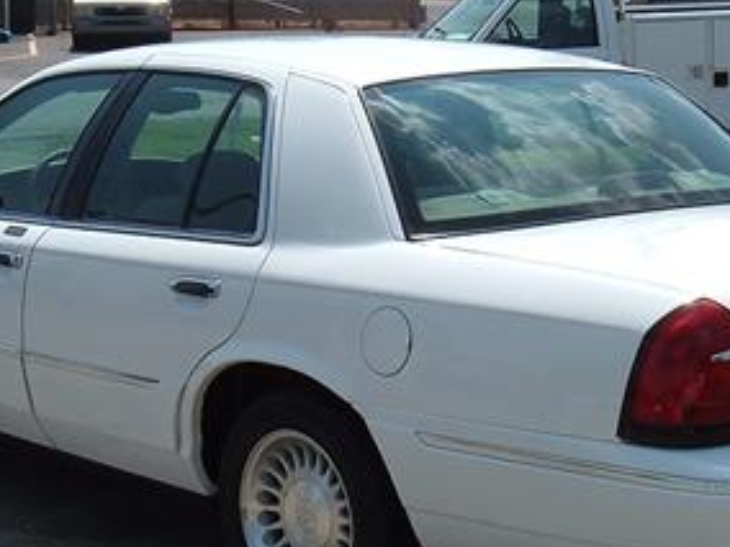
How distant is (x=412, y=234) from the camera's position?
508cm

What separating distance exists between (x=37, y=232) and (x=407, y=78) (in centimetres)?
136

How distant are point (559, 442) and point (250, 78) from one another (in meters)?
1.77

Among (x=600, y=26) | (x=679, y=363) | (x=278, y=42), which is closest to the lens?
(x=679, y=363)

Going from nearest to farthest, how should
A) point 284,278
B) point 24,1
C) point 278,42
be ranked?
point 284,278 < point 278,42 < point 24,1

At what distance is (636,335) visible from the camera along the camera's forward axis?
441 cm

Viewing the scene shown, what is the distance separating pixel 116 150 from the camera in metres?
6.17

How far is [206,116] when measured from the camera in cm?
587

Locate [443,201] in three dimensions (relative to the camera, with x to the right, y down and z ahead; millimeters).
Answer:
(208, -191, 5219)

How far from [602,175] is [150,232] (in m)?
1.35

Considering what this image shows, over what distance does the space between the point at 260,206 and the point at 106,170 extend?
85 cm

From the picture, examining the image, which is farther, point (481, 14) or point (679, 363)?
point (481, 14)

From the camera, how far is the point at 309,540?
5248 mm

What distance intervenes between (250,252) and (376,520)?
882 mm

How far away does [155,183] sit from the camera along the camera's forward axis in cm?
597

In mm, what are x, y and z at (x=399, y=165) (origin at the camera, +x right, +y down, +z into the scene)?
(94, -290, 5297)

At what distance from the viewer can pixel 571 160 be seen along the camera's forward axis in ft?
18.1

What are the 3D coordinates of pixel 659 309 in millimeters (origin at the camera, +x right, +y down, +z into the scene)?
(665, 81, 4423)

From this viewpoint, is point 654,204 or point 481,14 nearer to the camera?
point 654,204

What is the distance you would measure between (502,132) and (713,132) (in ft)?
2.76

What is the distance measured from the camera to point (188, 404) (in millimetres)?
5535

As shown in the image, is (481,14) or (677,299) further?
(481,14)

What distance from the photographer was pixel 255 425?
5324 mm
